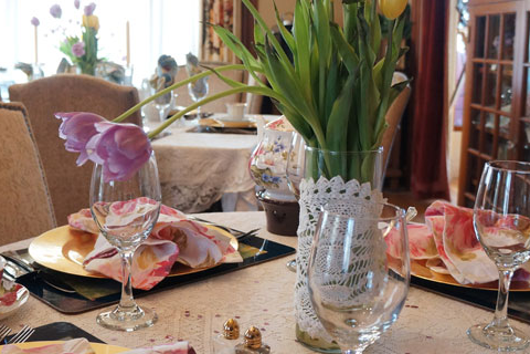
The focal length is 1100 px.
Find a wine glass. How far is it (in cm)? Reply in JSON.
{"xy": [127, 231], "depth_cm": 136.6}
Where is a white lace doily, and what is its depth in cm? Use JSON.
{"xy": [308, 229], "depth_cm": 133.4}
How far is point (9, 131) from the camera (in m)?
1.991
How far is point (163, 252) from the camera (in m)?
1.559
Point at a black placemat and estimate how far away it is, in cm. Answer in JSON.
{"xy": [166, 284], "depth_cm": 154.1}
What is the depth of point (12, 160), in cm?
197.3
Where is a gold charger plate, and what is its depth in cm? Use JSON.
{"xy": [83, 243], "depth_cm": 167.2}
